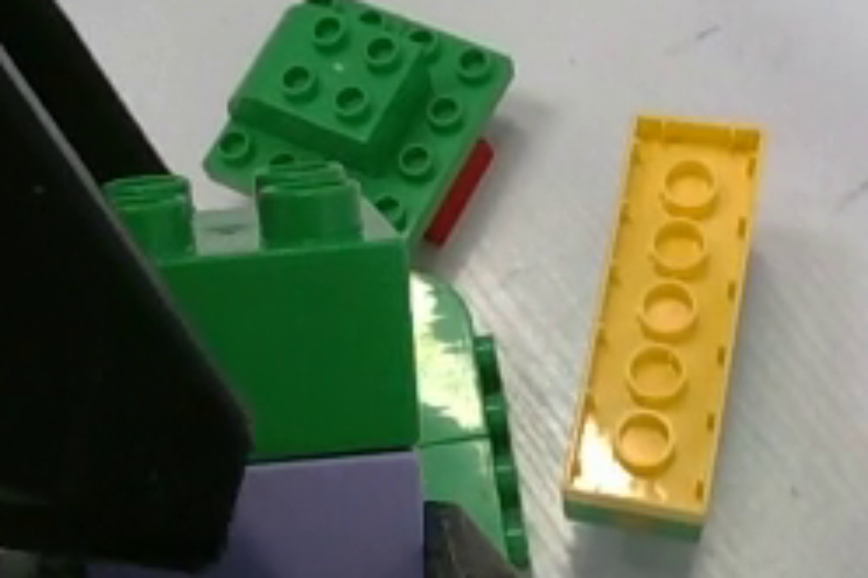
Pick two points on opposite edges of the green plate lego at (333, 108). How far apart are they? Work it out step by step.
Actual size ≈ 6.1 cm
Edges: (247, 77), (463, 156)
Apparent size = √((463 - 247)² + (156 - 77)²) = 230 px
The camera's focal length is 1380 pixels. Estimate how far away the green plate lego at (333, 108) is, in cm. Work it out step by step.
Depth = focal length × actual size / apparent size = 1380 × 6.1 / 230 = 36.6 cm
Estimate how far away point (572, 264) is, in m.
0.376
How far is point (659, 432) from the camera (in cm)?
30.8
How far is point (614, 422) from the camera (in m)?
0.311
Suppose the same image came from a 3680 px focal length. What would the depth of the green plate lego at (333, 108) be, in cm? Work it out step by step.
Depth = focal length × actual size / apparent size = 3680 × 6.1 / 230 = 97.6 cm
